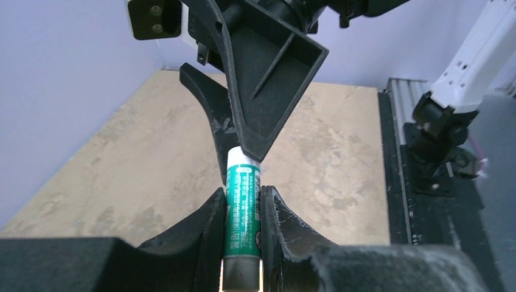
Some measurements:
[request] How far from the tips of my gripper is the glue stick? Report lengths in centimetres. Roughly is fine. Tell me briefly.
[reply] The distance separating the glue stick from the fingertips is 4 centimeters.
